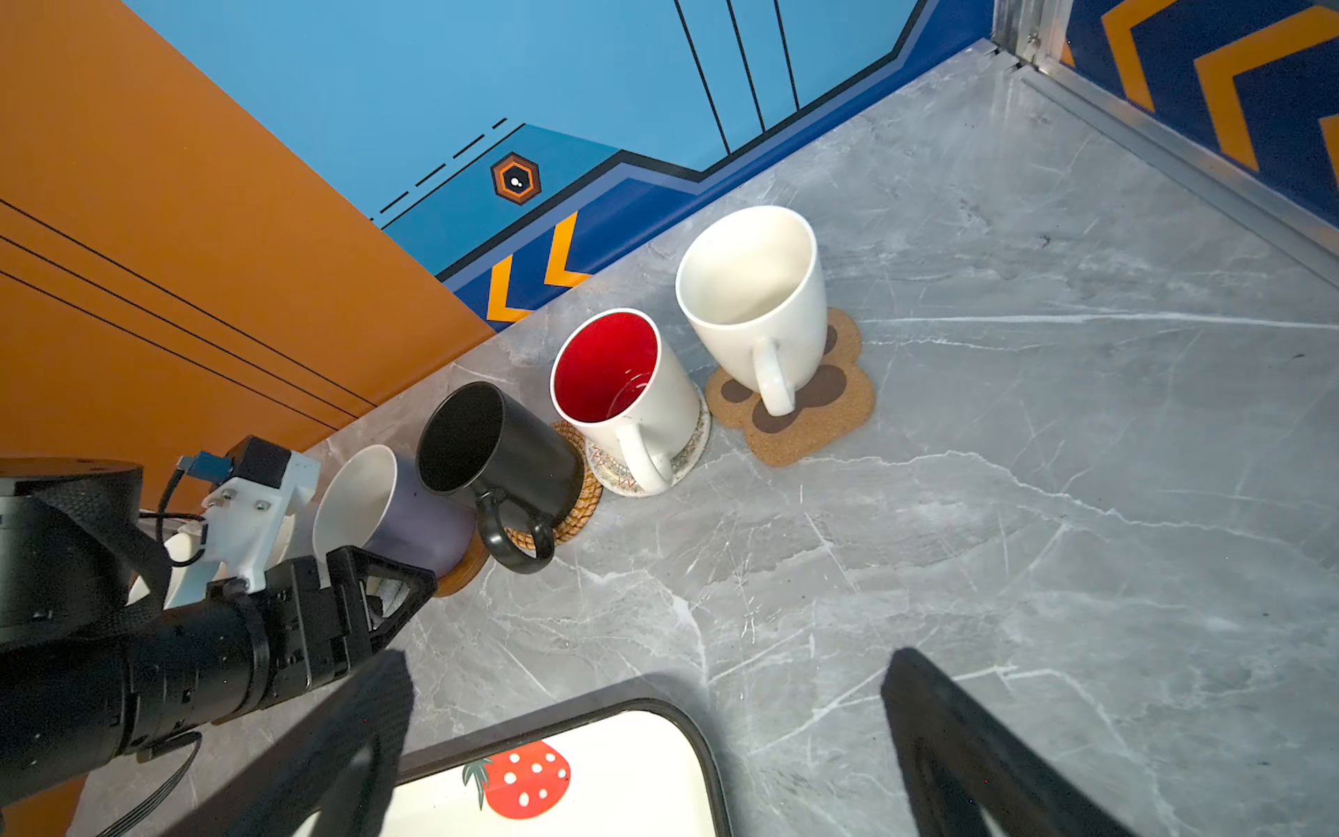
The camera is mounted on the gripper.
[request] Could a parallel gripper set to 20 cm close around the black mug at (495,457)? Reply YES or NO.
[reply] YES
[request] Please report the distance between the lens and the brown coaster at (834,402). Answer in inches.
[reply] I'd estimate 12.4 in.
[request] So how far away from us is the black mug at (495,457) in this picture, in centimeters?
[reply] About 30.4 cm from the camera.
